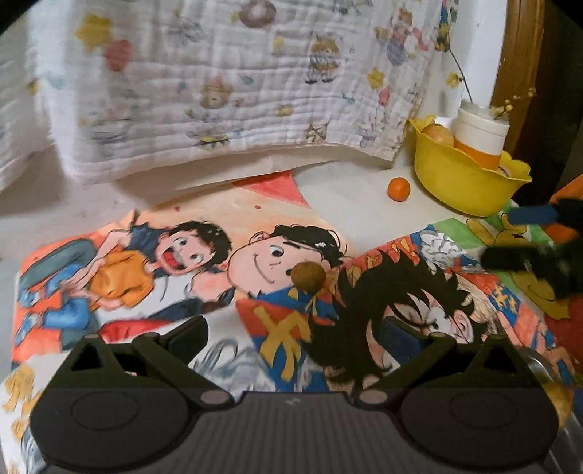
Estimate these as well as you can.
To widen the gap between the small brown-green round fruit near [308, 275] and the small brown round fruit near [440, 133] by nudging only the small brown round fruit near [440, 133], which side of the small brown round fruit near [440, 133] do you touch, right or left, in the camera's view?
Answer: left
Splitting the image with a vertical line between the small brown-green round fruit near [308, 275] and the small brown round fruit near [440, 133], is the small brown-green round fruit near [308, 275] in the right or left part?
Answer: left
